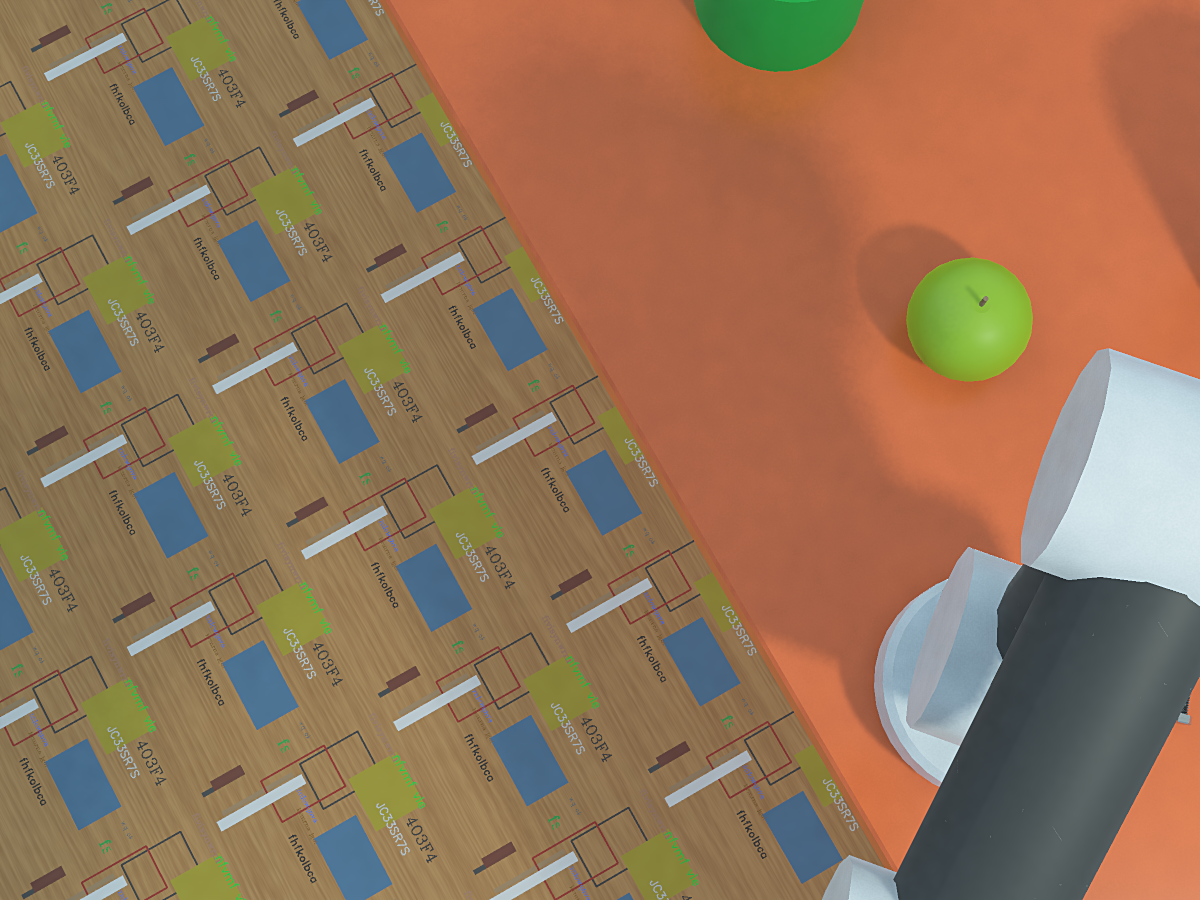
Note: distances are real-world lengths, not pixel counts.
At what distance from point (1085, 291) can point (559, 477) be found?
2.254 feet

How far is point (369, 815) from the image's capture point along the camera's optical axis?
1.46m

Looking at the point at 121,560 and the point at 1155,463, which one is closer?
the point at 1155,463

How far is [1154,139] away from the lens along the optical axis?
0.92m

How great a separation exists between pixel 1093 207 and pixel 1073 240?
2.1 centimetres

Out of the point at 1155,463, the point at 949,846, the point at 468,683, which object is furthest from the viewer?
the point at 468,683

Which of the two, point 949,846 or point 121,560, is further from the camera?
point 121,560

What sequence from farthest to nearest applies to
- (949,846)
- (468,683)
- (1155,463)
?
(468,683)
(949,846)
(1155,463)

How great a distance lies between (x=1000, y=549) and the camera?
0.88 meters

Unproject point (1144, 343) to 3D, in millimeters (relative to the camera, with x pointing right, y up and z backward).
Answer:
(282, 55, -897)

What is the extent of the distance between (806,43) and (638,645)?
0.71 metres

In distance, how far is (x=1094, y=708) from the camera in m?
0.60

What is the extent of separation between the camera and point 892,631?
33.14 inches

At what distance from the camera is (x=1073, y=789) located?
60.8cm

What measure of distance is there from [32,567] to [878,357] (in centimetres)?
89.1

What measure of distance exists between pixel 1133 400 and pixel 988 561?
0.17 meters

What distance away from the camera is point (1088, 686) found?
60.2cm

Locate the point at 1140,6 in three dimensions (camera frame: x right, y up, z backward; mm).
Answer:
(291, 239, -932)

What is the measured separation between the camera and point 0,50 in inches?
62.73

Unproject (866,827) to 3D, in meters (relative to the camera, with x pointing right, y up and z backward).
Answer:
(0.132, -0.187, -0.859)

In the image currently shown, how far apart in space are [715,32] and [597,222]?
4.68 inches

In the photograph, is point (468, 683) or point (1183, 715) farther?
point (468, 683)

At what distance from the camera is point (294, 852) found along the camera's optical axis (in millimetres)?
1456
